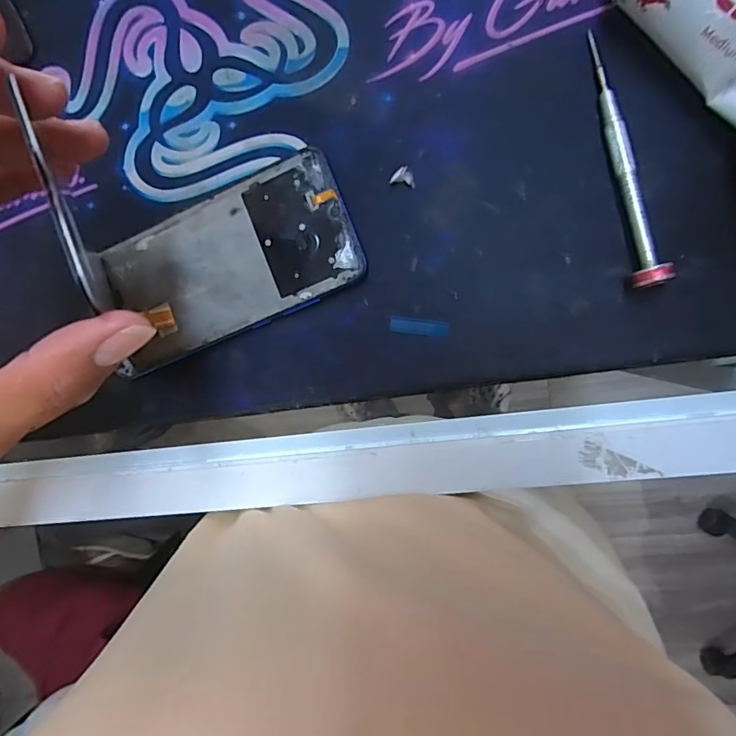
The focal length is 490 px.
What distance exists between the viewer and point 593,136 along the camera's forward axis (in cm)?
23.6

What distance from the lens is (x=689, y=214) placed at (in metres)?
0.231

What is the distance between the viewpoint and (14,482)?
0.304 meters

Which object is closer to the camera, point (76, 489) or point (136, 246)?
point (136, 246)

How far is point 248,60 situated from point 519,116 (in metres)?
0.146

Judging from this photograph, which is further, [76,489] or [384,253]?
[76,489]

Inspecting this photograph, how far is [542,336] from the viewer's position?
0.245m

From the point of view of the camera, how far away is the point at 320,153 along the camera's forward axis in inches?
10.00

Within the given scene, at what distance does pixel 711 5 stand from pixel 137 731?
1.090 ft

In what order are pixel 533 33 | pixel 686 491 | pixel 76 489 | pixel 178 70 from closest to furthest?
pixel 533 33
pixel 178 70
pixel 76 489
pixel 686 491

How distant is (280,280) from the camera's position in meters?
0.259

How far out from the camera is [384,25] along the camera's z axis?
0.819 ft

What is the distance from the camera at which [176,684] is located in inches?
6.51

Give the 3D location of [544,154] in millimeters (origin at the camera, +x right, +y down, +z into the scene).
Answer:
(87, -105, 242)

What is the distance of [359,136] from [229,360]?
13.8 centimetres

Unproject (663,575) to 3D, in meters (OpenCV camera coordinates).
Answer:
(0.772, 0.541, 1.282)

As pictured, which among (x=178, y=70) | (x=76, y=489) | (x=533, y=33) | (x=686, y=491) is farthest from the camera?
(x=686, y=491)

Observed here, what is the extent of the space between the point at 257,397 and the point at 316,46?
0.188 metres

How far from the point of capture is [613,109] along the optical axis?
22.9 cm

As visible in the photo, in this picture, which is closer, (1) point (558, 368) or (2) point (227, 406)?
(1) point (558, 368)

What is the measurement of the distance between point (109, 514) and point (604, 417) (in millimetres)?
284

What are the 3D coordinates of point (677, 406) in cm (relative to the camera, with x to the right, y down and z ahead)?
(15.4, 1.9, 24.5)

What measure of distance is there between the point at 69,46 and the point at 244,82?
106 mm
